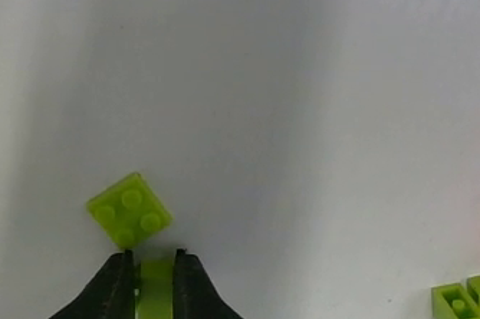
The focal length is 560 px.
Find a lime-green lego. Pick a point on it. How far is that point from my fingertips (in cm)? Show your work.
Where the fingertips would meet: at (155, 267), depth ≈ 14.9 cm
Lime-green lego: at (132, 214), depth ≈ 14.2 cm
Forward = object depth - fingertip depth = 14.2 - 14.9 = -0.7 cm
Right of the fingertips ≈ -0.5 cm
Down from the fingertips ≈ -1.4 cm
Distance = sqrt(forward^2 + right^2 + down^2) = sqrt((-0.7)^2 + (-0.5)^2 + (-1.4)^2) = 1.6 cm
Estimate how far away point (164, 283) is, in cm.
14.9
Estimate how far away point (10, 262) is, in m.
0.150
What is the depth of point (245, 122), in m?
0.132
